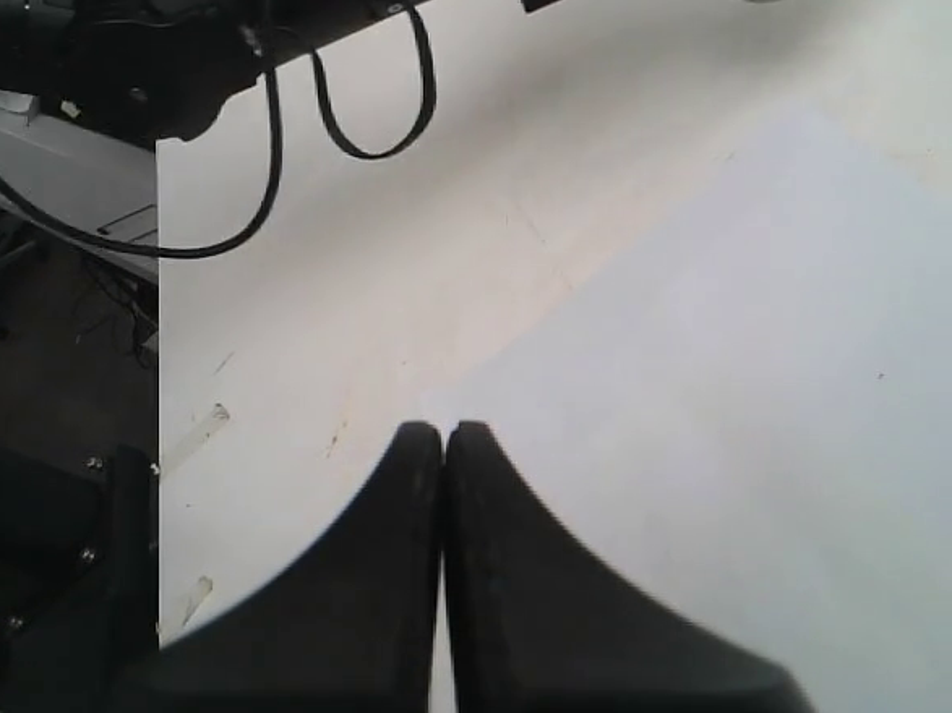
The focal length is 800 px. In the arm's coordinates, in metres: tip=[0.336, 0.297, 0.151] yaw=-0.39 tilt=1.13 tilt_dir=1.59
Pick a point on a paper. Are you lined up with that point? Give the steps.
Paper: pixel (730, 412)
Spot straight below the gripper: (813, 692)
Offset right in the picture ≈ -0.006 m
Offset up in the picture ≈ 0.091 m
Picture right, in the arm's axes = (cos(yaw), sin(yaw)) = (cos(-0.39), sin(-0.39)) = (0.925, -0.380)
Picture up, in the arm's axes = (-sin(yaw), cos(yaw)) = (0.380, 0.925)
Move = offset right × picture right + offset up × picture up = -0.006 × (0.925, -0.380) + 0.091 × (0.380, 0.925) = (0.029, 0.086) m
Goal = tip + move = (0.336, 0.297) + (0.029, 0.086) = (0.365, 0.383) m
Length of the move = √(0.029² + 0.086²) = 0.091 m
Lined up (within 0.02 m)? 0.091 ≥ 0.02, so no
